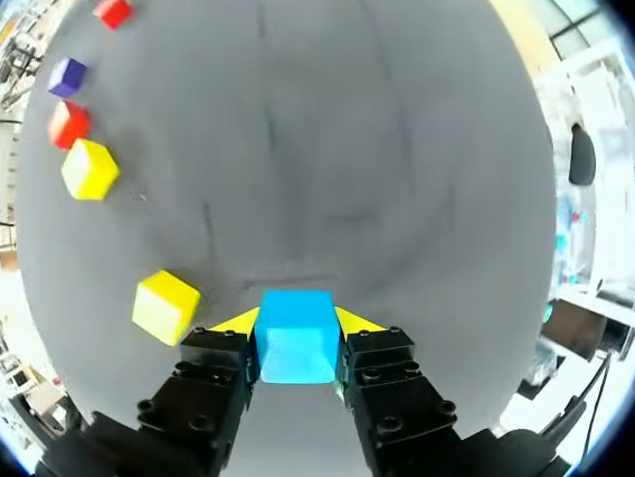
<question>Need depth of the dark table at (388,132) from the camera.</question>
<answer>0.135 metres</answer>
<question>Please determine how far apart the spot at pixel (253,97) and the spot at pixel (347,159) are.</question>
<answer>0.071 metres</answer>
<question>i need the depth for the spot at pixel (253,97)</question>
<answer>0.125 metres</answer>
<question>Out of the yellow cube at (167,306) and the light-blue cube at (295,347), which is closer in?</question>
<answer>The light-blue cube</answer>
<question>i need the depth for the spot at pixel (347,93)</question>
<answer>0.129 metres</answer>
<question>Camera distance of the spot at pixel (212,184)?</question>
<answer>0.131 metres</answer>
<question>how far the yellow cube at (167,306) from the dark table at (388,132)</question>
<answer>0.168 metres</answer>
